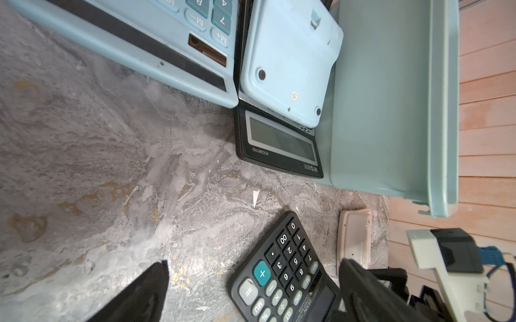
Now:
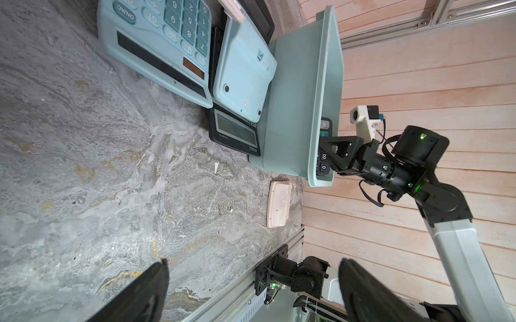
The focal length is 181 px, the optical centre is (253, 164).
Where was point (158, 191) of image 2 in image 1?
[161, 243]
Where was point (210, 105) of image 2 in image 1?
[235, 103]
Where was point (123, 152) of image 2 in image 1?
[99, 186]
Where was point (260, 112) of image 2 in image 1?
[319, 110]
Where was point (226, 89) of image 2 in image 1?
[262, 76]
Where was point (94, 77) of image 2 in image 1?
[49, 76]
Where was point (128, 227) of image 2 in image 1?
hidden
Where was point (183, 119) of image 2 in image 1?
[200, 131]
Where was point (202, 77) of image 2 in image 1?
[223, 64]
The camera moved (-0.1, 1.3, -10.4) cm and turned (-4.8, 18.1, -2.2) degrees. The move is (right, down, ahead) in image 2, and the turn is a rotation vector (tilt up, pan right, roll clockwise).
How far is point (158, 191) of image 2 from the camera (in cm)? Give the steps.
Same point in image 1: (161, 243)
Lens distortion: small, but non-square pixels can throw off triangulation
Depth by eye ≈ 22.2 cm
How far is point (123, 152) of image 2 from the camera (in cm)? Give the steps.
Same point in image 1: (99, 186)
Lens distortion: small
Corrected for the turn = (99, 186) rotated by (4.8, -18.1, 2.2) degrees = (-41, 167)
Shift in x = -41 - 123 = -164 px
Pixels from centre = -41 - 253 = -294 px
Depth = (focal length · move right - pixels from centre · move ahead) / shift = (181 · (-0.1) - (-294) · (-10.4)) / (-164) = (-18.1 - 3057.6) / (-164) = -3075.7 / (-164) = 18.8 cm
